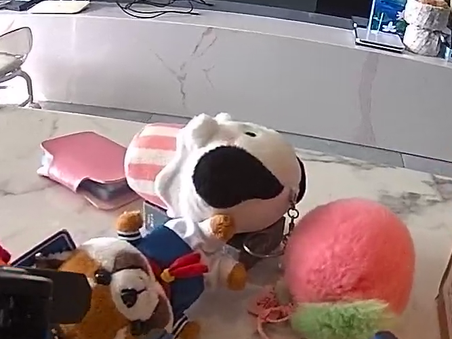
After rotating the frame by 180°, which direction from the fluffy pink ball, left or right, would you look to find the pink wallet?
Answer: right
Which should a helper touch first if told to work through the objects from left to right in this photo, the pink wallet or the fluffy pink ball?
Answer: the pink wallet
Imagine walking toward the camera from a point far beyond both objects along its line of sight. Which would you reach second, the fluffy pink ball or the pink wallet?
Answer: the fluffy pink ball
